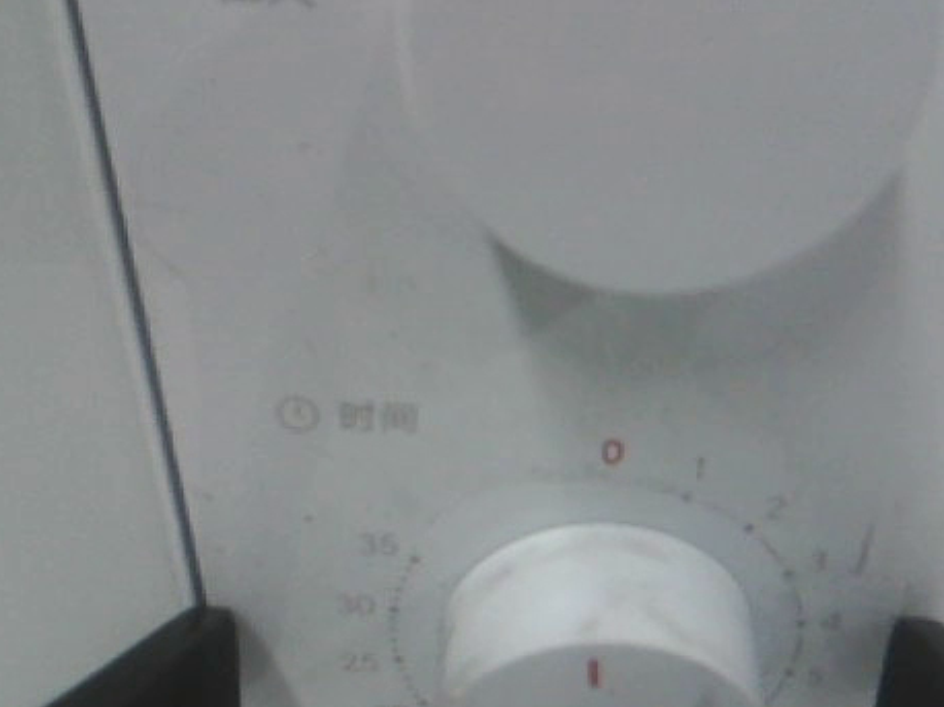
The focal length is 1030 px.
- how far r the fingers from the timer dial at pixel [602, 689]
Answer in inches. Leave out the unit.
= 0.8
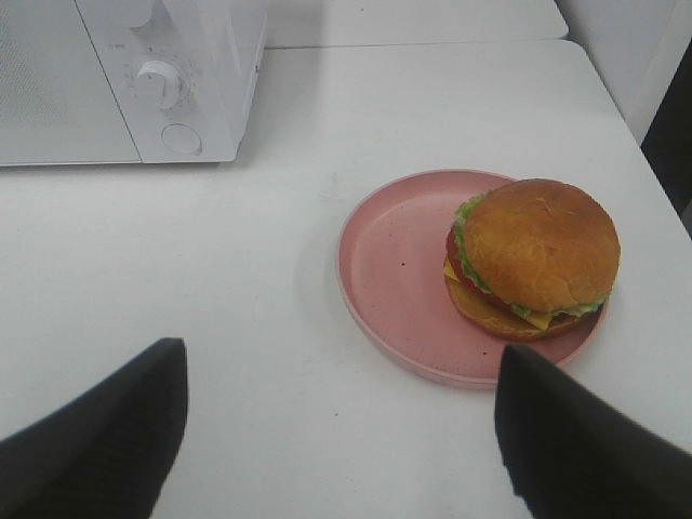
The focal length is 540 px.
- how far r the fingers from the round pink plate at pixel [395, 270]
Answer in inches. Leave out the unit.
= 12.0
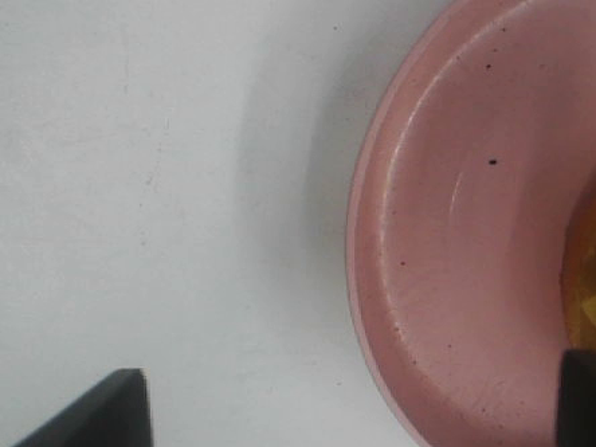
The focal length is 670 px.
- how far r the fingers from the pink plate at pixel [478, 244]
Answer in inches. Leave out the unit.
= 5.0
